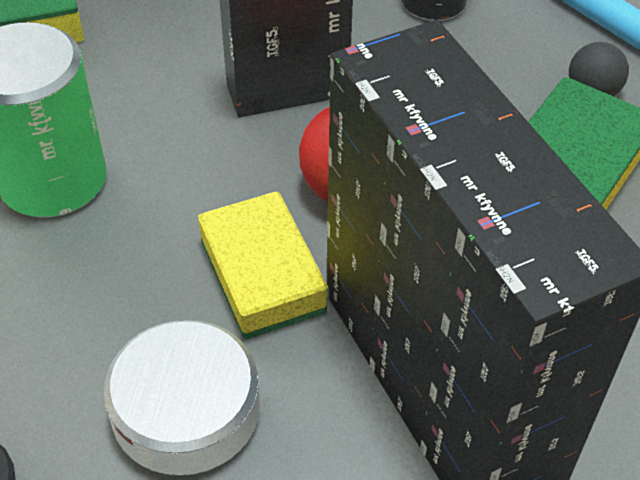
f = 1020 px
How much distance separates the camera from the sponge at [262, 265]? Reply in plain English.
62.2 cm.
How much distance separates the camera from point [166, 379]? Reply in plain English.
56.2 cm.
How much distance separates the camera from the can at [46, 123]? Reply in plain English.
61.6 cm.
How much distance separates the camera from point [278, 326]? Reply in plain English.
62.3 cm.
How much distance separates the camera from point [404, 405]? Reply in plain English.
57.4 cm.
